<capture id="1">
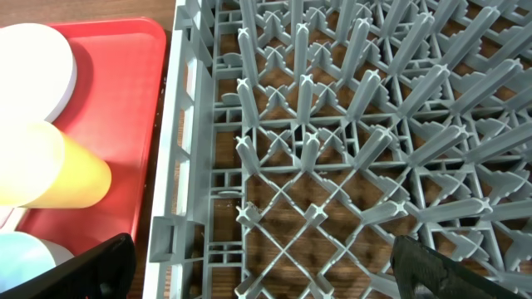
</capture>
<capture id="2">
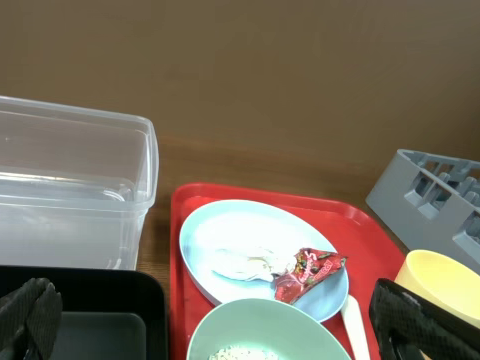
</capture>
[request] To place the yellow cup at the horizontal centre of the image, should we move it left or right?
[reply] left
